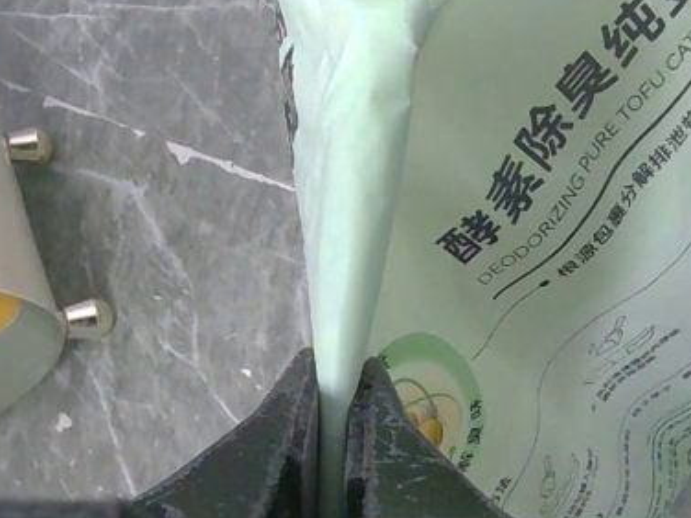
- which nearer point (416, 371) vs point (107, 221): point (416, 371)
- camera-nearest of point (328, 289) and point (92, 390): point (328, 289)
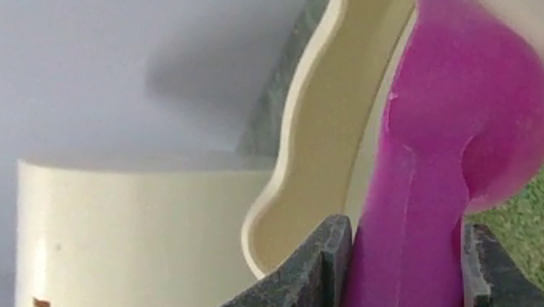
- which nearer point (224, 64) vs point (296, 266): point (296, 266)
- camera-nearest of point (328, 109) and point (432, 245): point (432, 245)
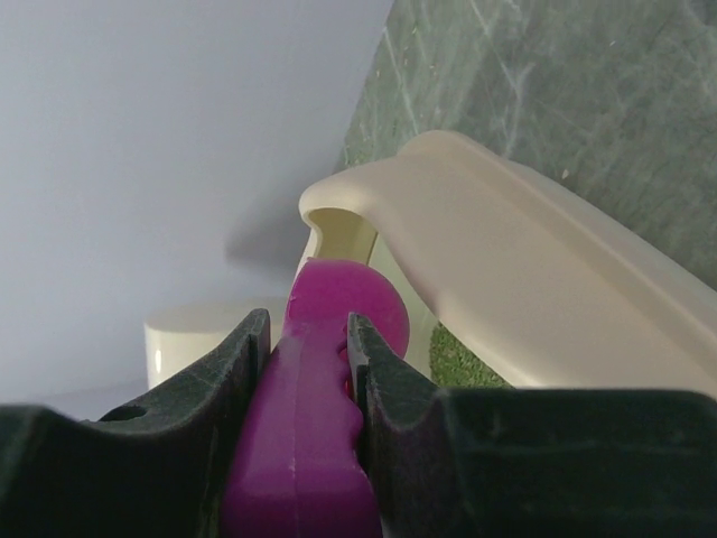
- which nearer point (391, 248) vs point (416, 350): point (391, 248)
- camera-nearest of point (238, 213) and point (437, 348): point (437, 348)
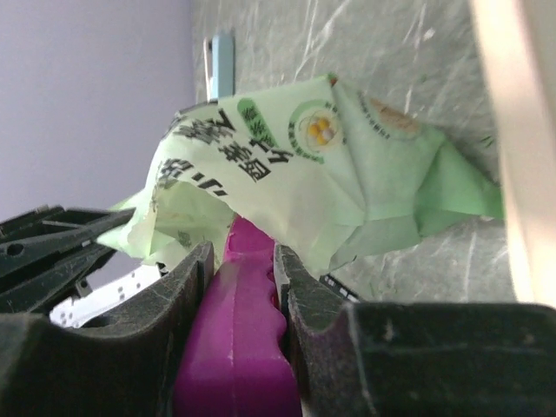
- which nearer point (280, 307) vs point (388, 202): point (280, 307)
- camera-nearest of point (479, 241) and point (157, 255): point (157, 255)
